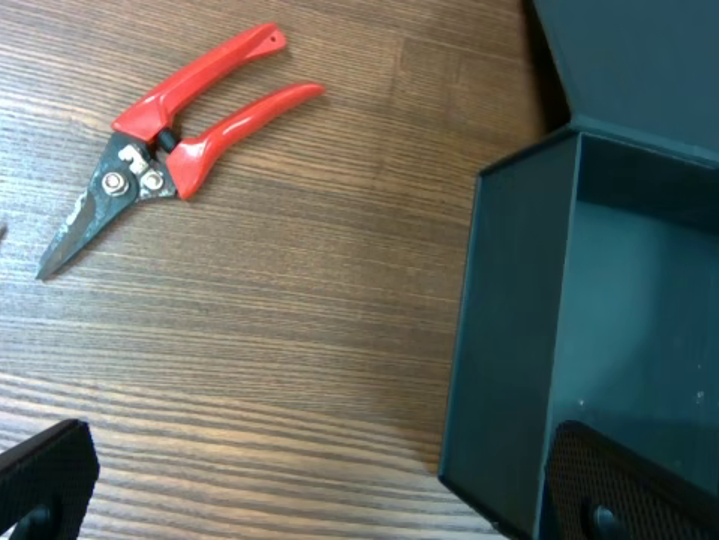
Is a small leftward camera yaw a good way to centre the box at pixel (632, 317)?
no
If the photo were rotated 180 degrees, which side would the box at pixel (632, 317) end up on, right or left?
left
